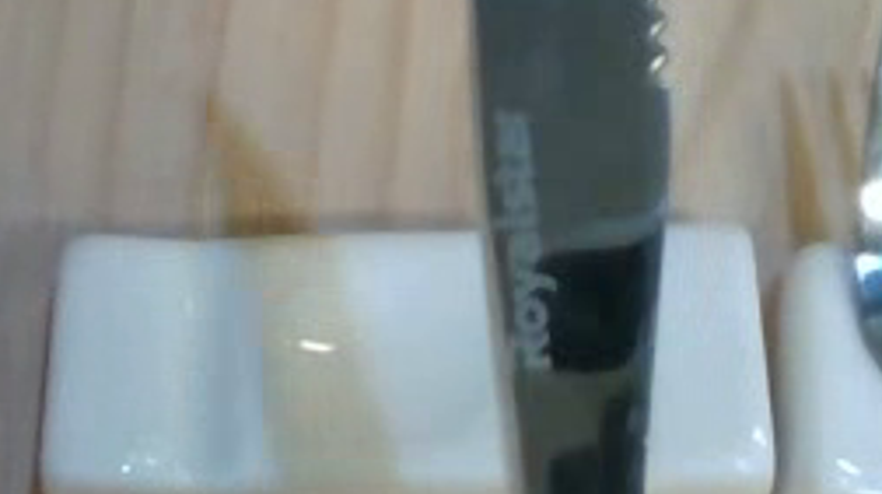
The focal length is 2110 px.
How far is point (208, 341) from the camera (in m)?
0.31
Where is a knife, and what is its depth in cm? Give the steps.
Location: (568, 33)
Edges: (488, 224), (663, 217)
Size in the image = sqrt((663 - 488)**2 + (224 - 217)**2) = 175 px
Physical size ~ 1.3 cm
Depth = focal length * physical size / size in the image = 2110 * 1.3 / 175 = 15.7 cm
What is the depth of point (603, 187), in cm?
15.2
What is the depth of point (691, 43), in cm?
34.1
